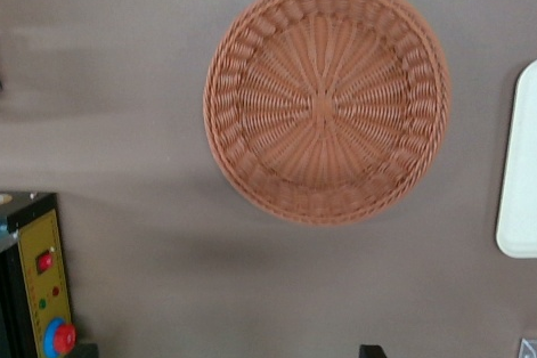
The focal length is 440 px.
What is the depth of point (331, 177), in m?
0.593
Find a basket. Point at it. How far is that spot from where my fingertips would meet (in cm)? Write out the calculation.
Where the fingertips would meet: pixel (232, 351), depth ≈ 16.3 cm
Basket: pixel (326, 92), depth ≈ 55.8 cm
Ahead = object depth - fingertip depth = 55.8 - 16.3 = 39.5 cm
Right of the fingertips ≈ 8.9 cm
Down from the fingertips ≈ -20.0 cm
Total distance = sqrt(ahead^2 + right^2 + down^2) = sqrt(39.5^2 + 8.9^2 + (-20.0)^2) = 45.2 cm
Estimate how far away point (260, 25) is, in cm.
51.8
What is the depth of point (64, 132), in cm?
61.4
